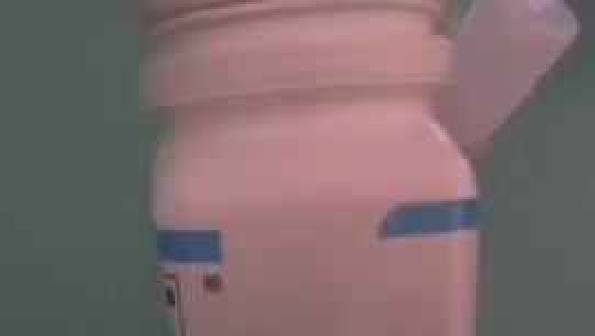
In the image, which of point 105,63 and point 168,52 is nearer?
point 168,52

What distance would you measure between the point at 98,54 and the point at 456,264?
16.6 centimetres

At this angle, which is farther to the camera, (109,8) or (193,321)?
(109,8)

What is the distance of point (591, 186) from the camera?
0.285 m

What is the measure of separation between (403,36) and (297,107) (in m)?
0.013

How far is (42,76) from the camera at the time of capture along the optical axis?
0.201 meters

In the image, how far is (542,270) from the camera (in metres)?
0.239

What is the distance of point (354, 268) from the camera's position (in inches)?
2.73

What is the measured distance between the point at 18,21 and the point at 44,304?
0.095m

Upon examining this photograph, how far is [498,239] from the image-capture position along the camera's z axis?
24.0cm

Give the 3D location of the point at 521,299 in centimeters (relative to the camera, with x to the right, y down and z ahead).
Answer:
(6.9, 4.1, 22.5)

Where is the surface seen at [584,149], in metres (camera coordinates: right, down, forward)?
(0.116, -0.007, 0.300)

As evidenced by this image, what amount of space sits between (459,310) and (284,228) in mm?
22

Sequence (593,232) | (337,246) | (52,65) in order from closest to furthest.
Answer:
1. (337,246)
2. (52,65)
3. (593,232)

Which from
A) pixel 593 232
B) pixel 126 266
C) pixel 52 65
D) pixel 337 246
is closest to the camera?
pixel 337 246

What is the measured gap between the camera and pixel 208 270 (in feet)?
0.235

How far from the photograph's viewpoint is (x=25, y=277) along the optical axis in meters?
0.158

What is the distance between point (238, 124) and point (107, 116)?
0.138 m

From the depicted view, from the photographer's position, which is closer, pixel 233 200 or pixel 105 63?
pixel 233 200

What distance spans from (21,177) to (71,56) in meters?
0.049

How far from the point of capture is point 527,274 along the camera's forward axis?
0.234m

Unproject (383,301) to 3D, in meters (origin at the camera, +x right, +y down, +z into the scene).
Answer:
(0.008, 0.013, 0.070)

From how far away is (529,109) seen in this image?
302 millimetres
